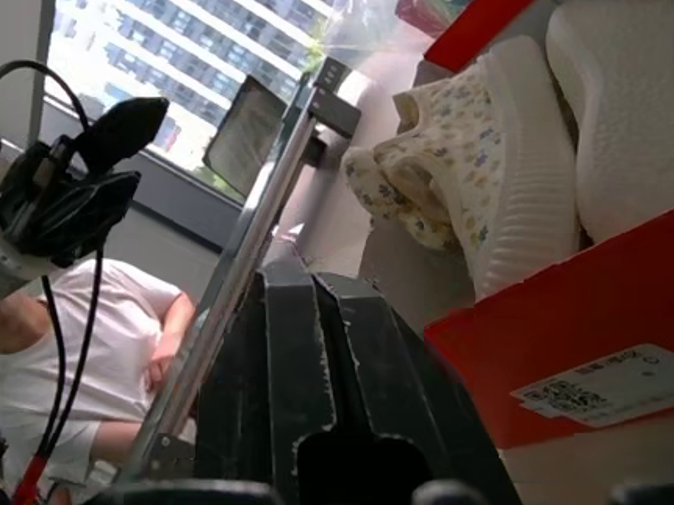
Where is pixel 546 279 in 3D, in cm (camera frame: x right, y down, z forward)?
(5.5, 0.7, 17.0)

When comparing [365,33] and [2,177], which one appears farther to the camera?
[365,33]

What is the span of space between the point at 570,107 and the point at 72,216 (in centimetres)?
27.7

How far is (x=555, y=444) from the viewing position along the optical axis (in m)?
0.238

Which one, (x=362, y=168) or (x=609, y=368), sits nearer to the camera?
(x=609, y=368)

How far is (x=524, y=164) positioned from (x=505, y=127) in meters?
0.025

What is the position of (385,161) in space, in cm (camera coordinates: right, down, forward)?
(2.2, -4.2, 29.4)

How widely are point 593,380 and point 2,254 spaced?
341 mm

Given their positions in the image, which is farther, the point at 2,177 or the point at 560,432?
the point at 2,177

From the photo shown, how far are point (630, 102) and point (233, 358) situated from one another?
187 millimetres

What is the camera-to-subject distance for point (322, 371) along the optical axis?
0.223 ft

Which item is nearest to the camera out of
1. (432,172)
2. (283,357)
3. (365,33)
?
(283,357)

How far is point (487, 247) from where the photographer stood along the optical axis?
0.722 feet

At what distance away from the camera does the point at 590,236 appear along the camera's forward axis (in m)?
0.207

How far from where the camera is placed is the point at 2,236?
1.218 ft

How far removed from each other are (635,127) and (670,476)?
0.107 m

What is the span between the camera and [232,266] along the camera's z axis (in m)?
0.689

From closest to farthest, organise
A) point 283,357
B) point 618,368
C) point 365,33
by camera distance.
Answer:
point 283,357 < point 618,368 < point 365,33

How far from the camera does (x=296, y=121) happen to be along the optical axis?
0.751 meters

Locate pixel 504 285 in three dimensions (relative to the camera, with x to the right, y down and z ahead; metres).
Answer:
(0.053, 0.010, 0.204)

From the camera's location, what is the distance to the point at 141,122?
14.49 inches

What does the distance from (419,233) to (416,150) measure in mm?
38

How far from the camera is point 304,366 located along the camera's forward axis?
0.068 metres
